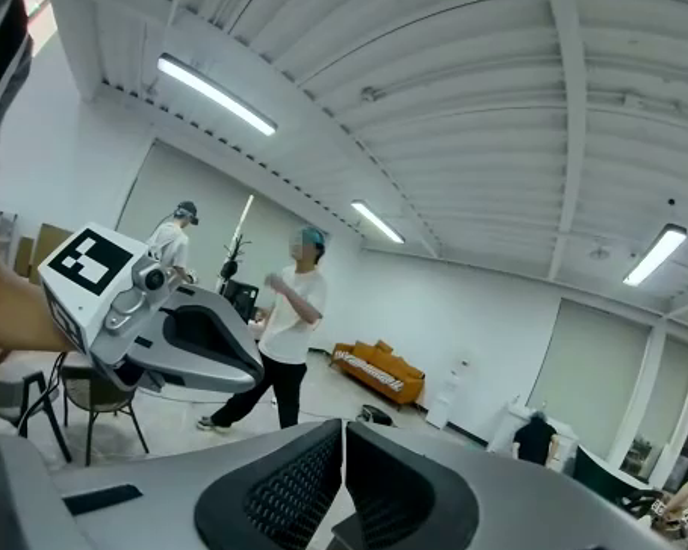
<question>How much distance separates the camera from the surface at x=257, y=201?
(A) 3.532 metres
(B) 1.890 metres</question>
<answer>A</answer>
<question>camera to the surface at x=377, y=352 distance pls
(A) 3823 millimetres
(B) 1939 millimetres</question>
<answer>A</answer>
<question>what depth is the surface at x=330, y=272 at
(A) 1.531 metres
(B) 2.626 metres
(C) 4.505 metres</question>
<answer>C</answer>
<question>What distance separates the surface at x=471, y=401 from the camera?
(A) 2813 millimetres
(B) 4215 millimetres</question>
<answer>A</answer>
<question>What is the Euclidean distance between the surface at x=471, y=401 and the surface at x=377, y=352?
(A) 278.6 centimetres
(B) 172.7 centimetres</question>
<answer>B</answer>
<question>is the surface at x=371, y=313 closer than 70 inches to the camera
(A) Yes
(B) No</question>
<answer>B</answer>
